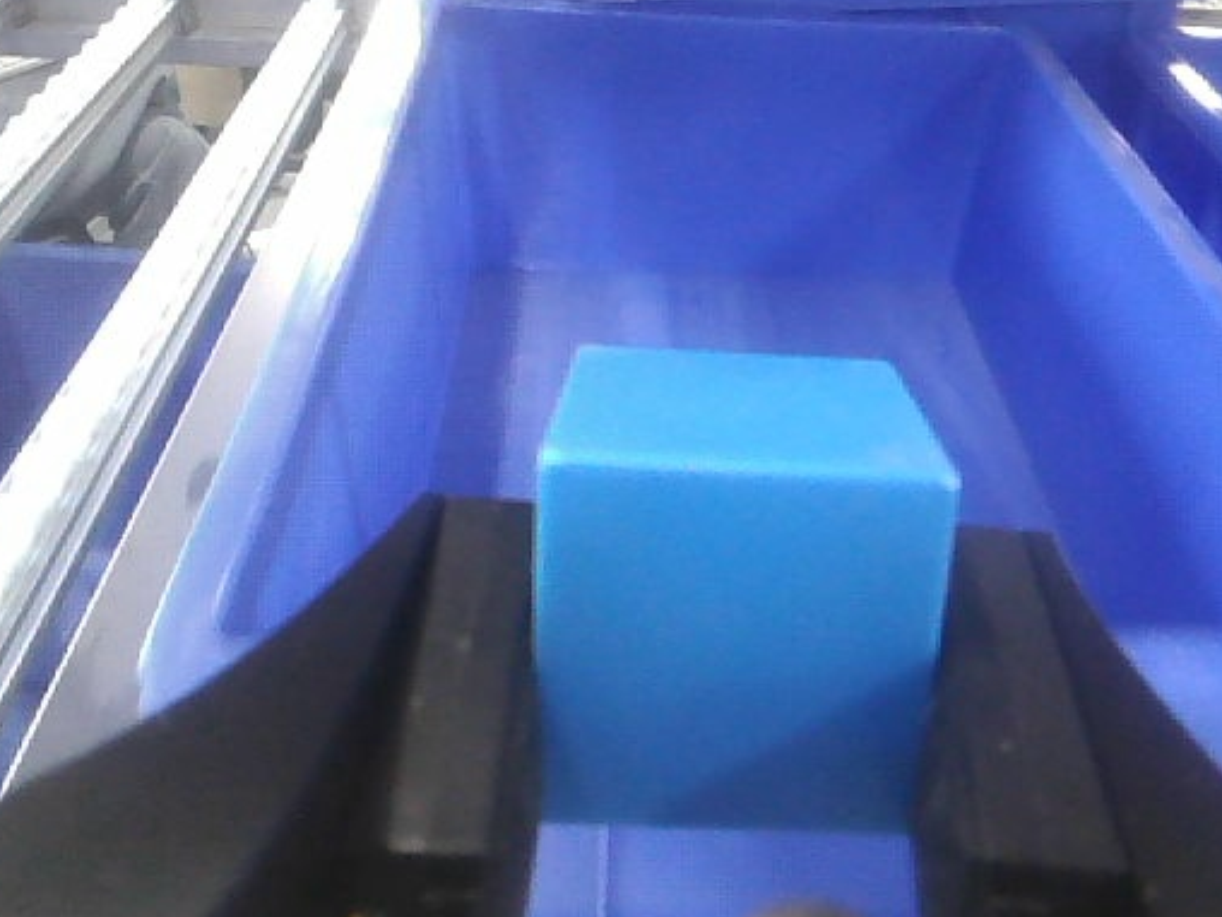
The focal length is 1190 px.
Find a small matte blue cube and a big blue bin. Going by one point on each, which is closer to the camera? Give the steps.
Small matte blue cube: at (746, 516), depth ≈ 9.3 cm
Big blue bin: at (908, 193), depth ≈ 73.3 cm
Compare the depths: 9.3 < 73.3
Answer: small matte blue cube
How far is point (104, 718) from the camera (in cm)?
43.8
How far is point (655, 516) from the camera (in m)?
0.093
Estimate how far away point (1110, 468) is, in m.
0.533
